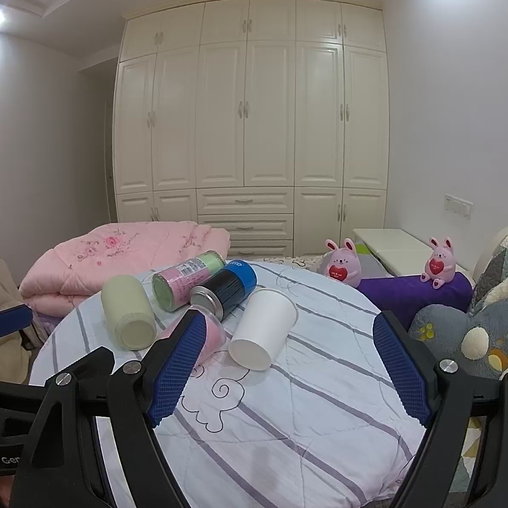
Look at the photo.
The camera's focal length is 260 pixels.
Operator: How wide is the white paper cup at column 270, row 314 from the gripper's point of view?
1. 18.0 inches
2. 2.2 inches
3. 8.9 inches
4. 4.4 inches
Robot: 2
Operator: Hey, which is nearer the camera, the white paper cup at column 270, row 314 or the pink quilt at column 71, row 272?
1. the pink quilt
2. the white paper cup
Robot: 2
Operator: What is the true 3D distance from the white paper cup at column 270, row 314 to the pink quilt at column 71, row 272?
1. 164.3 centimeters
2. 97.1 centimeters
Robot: 2
